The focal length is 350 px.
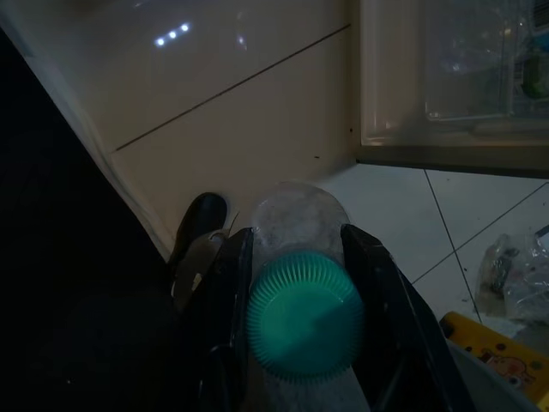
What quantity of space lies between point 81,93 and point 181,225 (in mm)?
282

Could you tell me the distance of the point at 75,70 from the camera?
580 mm

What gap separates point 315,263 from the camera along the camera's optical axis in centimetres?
7.7

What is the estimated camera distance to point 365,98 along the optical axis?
0.65 metres

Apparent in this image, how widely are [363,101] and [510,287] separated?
23.79 inches

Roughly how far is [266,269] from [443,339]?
1.52 inches

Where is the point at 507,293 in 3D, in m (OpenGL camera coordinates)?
(0.570, -0.220, -0.849)

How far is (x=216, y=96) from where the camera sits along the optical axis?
0.65 m

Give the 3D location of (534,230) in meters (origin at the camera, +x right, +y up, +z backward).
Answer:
(0.699, -0.070, -0.932)

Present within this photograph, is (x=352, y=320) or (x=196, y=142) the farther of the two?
(x=196, y=142)

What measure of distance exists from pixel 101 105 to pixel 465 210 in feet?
2.75

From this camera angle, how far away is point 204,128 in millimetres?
650

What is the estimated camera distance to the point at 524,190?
918mm

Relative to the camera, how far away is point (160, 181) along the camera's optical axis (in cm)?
64.2

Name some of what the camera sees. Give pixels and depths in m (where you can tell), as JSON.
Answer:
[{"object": "green ribbed cap", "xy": [303, 314], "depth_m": 0.076}, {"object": "clear plastic bottle", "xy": [292, 224]}]

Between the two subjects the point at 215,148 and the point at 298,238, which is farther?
the point at 215,148

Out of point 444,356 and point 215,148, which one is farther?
point 215,148

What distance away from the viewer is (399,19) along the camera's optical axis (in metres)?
0.58
